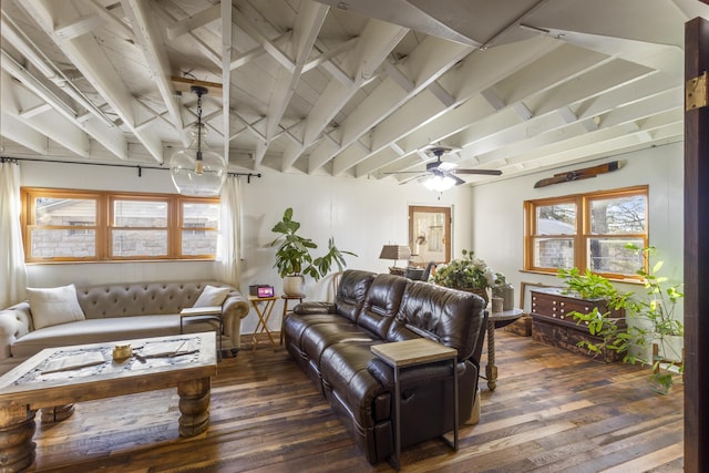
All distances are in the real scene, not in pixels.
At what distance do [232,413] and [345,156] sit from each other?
3494 mm

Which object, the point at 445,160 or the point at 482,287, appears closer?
the point at 482,287

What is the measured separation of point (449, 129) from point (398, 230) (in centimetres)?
281

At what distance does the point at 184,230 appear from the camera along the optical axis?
187 inches

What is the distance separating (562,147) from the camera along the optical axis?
13.4 feet

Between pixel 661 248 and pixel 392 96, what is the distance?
356 cm

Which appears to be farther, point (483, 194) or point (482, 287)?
point (483, 194)

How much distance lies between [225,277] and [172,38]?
3.45 m

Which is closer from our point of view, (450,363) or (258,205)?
(450,363)

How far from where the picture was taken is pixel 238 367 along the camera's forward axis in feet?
11.9

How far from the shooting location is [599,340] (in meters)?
3.89

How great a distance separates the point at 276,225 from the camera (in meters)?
4.88

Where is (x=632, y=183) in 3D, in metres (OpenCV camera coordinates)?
(3.36, -0.64, 4.00)

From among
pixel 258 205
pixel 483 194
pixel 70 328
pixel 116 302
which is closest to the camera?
pixel 70 328

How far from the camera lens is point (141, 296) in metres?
4.21

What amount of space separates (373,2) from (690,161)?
3.68 ft

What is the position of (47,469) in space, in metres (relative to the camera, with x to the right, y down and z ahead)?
(-1.90, 1.44, 2.04)

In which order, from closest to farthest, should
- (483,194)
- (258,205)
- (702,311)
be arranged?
(702,311)
(258,205)
(483,194)

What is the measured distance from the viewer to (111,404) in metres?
2.82

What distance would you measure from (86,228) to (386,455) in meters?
4.52

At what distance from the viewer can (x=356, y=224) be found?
5.59 m

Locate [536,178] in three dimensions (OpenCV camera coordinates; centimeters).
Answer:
(285, -90, 517)

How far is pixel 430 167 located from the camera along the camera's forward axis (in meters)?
3.55
